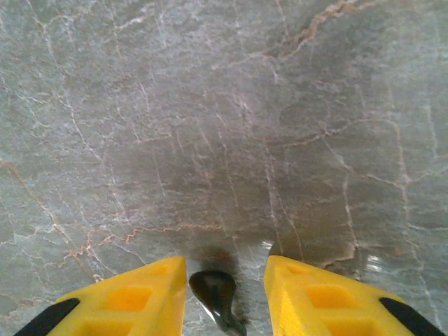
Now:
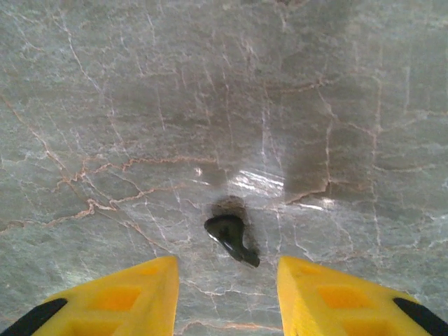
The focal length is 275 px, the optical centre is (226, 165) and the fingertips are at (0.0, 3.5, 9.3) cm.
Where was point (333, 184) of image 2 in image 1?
[362, 249]
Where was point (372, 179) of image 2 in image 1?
[411, 241]
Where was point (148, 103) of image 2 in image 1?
[146, 170]
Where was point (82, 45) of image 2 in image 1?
[84, 118]
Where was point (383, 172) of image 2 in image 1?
[424, 232]
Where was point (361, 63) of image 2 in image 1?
[369, 107]
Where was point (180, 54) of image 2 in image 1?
[174, 118]
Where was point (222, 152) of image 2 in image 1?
[227, 218]
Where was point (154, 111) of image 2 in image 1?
[153, 177]
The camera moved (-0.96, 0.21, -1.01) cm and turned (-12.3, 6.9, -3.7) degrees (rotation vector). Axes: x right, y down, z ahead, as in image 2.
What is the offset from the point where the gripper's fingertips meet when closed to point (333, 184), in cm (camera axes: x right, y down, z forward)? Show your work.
Same point in image 1: (362, 249)
Lens distortion: small
With the camera's turn undone = (362, 249) rotated by (12.3, -6.9, 3.7) degrees = (315, 192)
Shift in x = 315 - 333 = -18 px
Pixels from centre = 315 - 226 = 89 px
Depth = (focal length · move right - pixels from centre · move ahead) / shift = (275 · (-0.96) - 89 · (-1.01)) / (-18) = (-264 - (-89.89)) / (-18) = -174.11 / (-18) = 9.7 cm
Right of the camera = (x - centre x) · depth / focal length = (333 - 226) · 9.7 / 275 = 3.8 cm
Down from the camera = (y - centre y) · depth / focal length = (184 - 165) · 9.7 / 275 = 0.7 cm
From the fingertips = (right, down, depth) - fingertips = (3.8, 0.7, 9.7) - (0.0, 3.5, 9.3) = (3.8, -2.8, 0.4) cm
Between the fingers? no
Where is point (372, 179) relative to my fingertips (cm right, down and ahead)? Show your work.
Same point in image 1: (411, 241)
Lens distortion: small
With the camera's turn undone = (411, 241) rotated by (12.3, -6.9, 3.7) degrees = (358, 187)
Shift in x = 358 - 372 = -14 px
Pixels from centre = 358 - 226 = 132 px
Depth = (focal length · move right - pixels from centre · move ahead) / shift = (275 · (-0.96) - 132 · (-1.01)) / (-14) = (-264 - (-133.32)) / (-14) = -130.68 / (-14) = 9.3 cm
Right of the camera = (x - centre x) · depth / focal length = (372 - 226) · 9.3 / 275 = 4.9 cm
Down from the camera = (y - centre y) · depth / focal length = (179 - 165) · 9.3 / 275 = 0.5 cm
From the fingertips = (right, down, depth) - fingertips = (4.9, 0.5, 9.3) - (0.0, 3.5, 9.3) = (4.9, -3.0, 0.0) cm
Between the fingers? no
